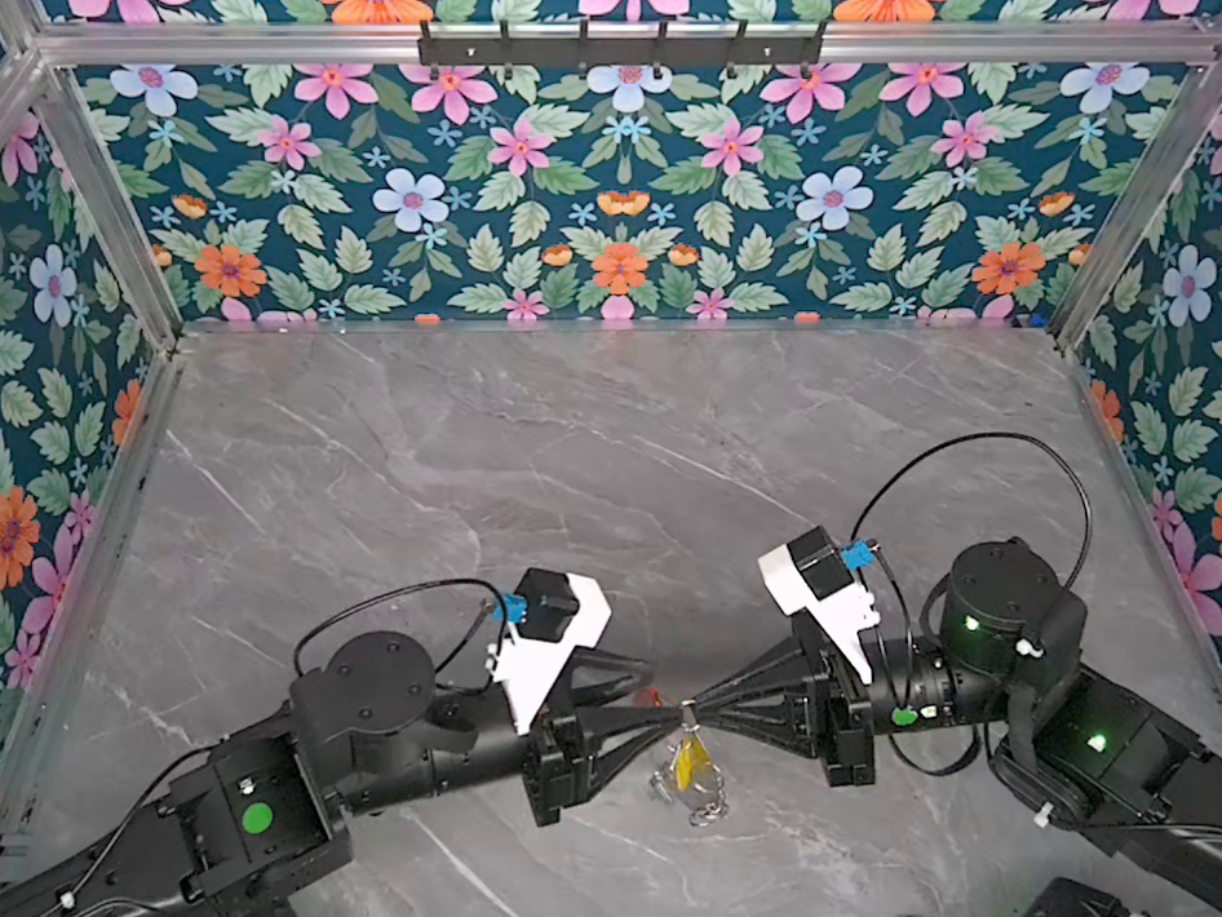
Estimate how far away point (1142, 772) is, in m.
0.516
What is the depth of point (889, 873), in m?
0.822
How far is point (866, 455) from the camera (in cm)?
110.9
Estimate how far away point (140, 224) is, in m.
1.144
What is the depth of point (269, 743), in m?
0.533
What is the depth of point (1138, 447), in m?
1.136
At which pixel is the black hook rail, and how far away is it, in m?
(505, 52), 0.937 m
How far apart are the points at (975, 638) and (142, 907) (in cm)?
46.2
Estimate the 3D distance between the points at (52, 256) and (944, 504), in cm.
102.3
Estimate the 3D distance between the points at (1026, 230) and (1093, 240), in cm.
8.6
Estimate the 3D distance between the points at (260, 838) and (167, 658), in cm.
52.0
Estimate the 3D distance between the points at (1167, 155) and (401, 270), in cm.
89.2
